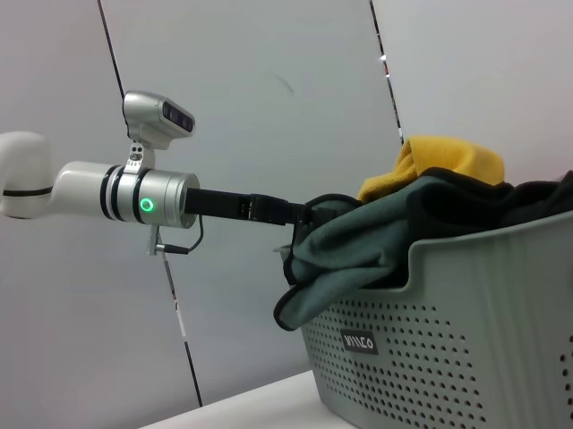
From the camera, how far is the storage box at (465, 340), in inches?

~15.0 inches

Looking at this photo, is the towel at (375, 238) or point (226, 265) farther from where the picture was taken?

Point (226, 265)

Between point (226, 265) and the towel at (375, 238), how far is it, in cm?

~36.8 centimetres

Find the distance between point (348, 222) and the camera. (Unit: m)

~0.440 metres

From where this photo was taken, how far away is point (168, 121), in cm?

~50.3 centimetres

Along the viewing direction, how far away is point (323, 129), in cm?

~80.1 centimetres

